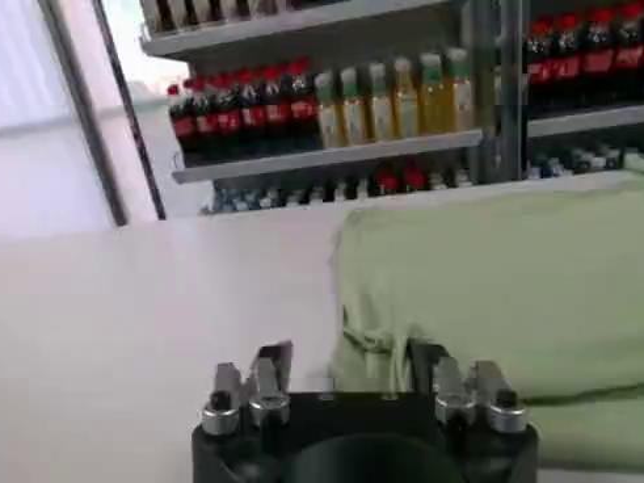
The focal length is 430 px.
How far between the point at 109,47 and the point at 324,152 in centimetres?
61.2

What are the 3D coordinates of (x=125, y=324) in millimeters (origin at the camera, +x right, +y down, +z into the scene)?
(-155, 66, 340)

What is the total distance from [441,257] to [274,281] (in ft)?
0.467

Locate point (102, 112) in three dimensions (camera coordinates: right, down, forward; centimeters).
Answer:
(-98.3, -57.9, 194.1)

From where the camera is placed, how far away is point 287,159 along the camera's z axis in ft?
4.015

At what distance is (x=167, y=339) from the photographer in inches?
12.22

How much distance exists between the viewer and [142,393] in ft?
0.850

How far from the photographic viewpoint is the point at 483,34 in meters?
1.064

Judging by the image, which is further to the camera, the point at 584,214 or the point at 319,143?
the point at 319,143

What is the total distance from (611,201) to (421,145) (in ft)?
2.649

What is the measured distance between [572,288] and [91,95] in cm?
212.9

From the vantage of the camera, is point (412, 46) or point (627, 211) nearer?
point (627, 211)

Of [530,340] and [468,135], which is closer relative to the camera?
[530,340]

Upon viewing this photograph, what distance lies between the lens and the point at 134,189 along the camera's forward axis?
2.055m

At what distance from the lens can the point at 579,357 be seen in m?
0.231

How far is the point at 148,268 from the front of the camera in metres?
0.441

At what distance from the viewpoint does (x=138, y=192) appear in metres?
2.056

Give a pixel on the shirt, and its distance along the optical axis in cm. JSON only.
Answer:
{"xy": [560, 289], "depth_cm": 29.4}
